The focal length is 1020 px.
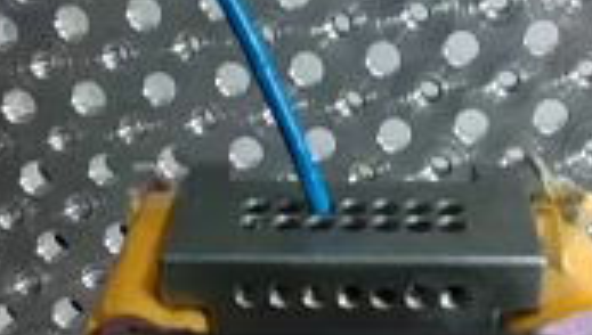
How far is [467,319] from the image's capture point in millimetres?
127

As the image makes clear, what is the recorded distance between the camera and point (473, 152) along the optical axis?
26.4 centimetres

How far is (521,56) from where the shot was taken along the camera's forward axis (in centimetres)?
25.5

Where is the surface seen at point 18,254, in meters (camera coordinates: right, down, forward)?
(-0.079, 0.025, 0.296)

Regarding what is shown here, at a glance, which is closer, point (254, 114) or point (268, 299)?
point (268, 299)

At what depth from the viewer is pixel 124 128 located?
0.919 feet

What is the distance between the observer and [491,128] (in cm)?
26.2

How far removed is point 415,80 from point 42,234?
4.51 inches

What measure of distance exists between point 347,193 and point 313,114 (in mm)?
134

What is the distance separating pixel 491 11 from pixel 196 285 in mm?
149

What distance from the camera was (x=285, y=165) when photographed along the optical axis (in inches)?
10.88

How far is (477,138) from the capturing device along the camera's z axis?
0.263 meters

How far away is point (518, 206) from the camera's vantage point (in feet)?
0.431

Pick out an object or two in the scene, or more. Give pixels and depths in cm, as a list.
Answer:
- connector [347, 254]: 12.5 cm

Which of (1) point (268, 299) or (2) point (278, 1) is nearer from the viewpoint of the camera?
(1) point (268, 299)

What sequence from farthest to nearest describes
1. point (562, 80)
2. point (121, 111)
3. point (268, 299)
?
point (121, 111)
point (562, 80)
point (268, 299)

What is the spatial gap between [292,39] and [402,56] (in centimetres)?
2.9

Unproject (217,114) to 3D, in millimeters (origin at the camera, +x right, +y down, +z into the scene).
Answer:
(-21, -14, 274)
